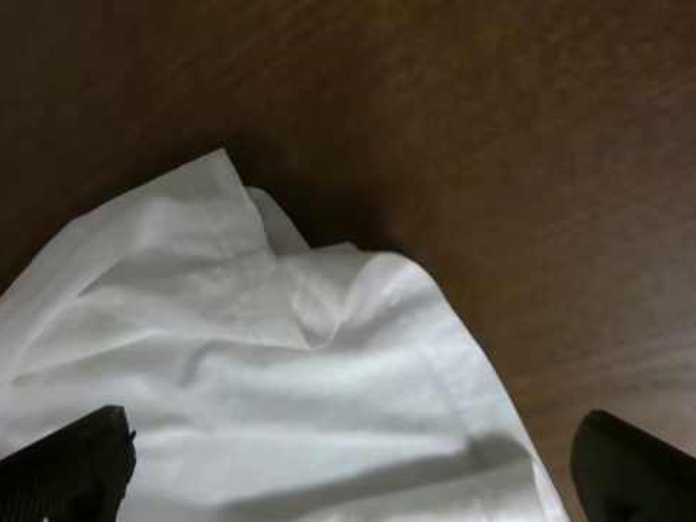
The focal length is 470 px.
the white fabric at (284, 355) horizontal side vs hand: Left.
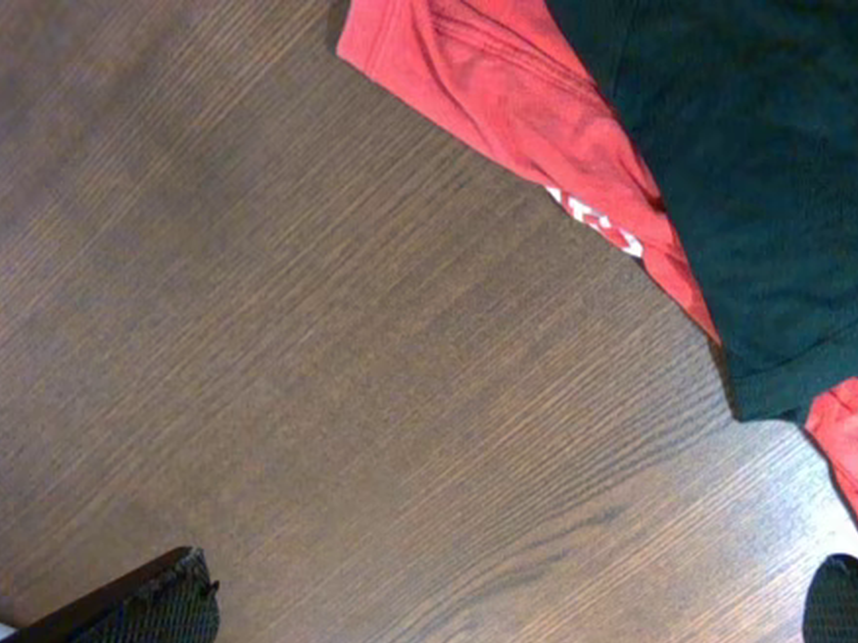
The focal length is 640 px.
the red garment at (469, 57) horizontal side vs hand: Left.
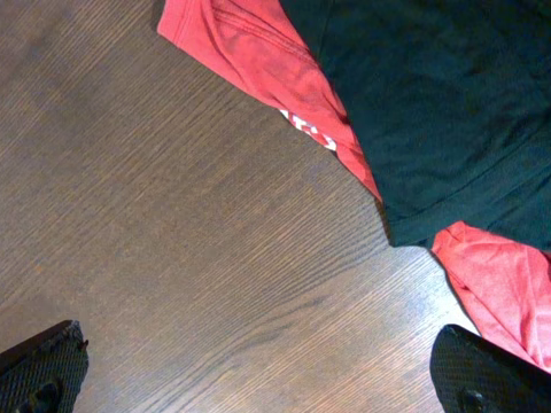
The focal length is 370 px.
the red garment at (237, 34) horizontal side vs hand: Left.
